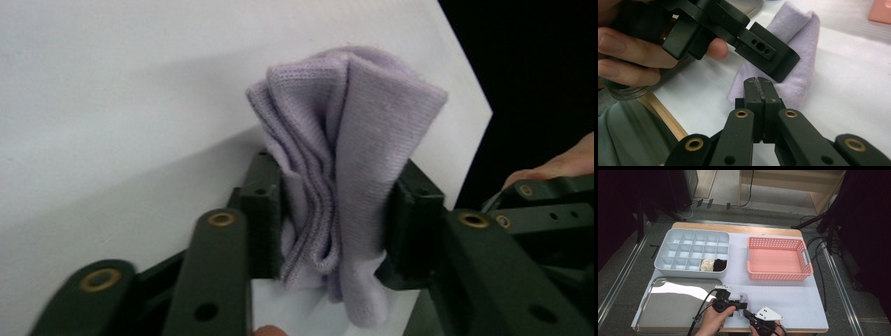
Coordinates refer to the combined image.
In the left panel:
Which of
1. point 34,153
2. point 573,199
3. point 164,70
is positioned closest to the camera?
point 34,153

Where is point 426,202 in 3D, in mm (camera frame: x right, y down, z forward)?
(31, 8, 74)

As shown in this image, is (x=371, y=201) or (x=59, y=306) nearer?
(x=59, y=306)

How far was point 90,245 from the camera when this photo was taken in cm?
7.4

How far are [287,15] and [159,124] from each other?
94 millimetres

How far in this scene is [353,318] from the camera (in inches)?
3.73

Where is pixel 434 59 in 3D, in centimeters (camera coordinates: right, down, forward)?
(13.0, -10.3, 28.5)

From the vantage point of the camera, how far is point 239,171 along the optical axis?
4.24 inches

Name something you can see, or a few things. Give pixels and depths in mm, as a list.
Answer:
- folded lilac knit cloth (349,174): 83 mm

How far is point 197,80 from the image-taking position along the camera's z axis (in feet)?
0.35

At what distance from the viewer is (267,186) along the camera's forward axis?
0.08 meters

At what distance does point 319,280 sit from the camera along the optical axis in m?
0.10

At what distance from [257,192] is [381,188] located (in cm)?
3.3

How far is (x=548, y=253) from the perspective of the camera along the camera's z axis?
121 millimetres

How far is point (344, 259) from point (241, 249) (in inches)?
1.69

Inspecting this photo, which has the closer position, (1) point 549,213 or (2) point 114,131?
(2) point 114,131

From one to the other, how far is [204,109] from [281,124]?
0.115ft

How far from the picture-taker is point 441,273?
74mm
